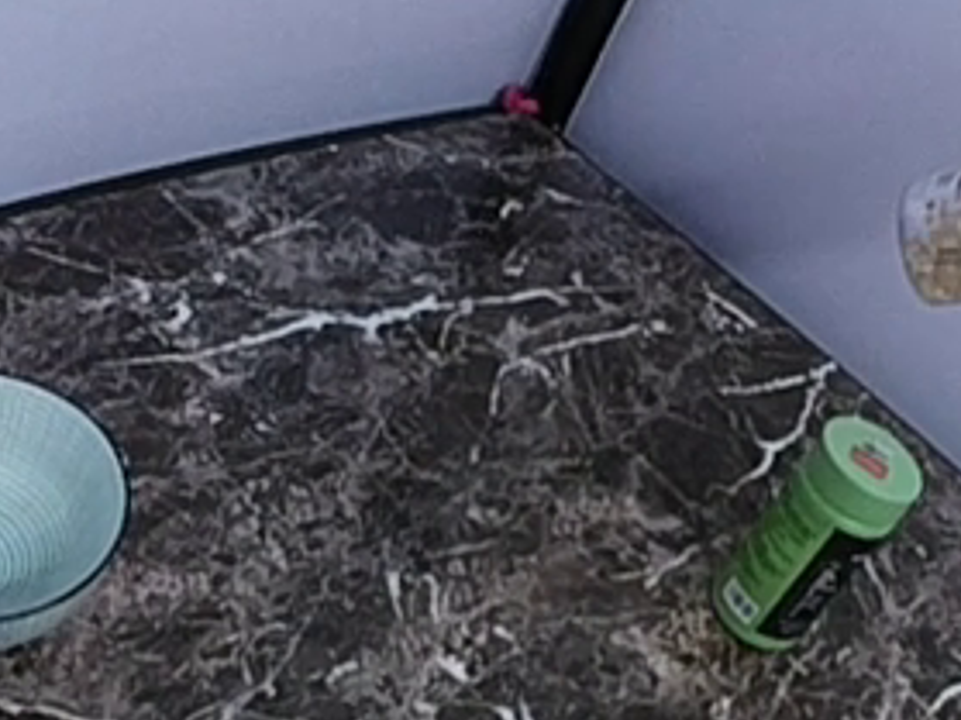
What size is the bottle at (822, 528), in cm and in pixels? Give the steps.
Physical size ≈ 11.4 cm
Opposite edges: (745, 639), (890, 434)
Size in the image = √((890 − 745)² + (639 − 434)²) = 251 px
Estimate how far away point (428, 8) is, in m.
0.716
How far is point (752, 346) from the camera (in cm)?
72.9
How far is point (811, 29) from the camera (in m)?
0.757
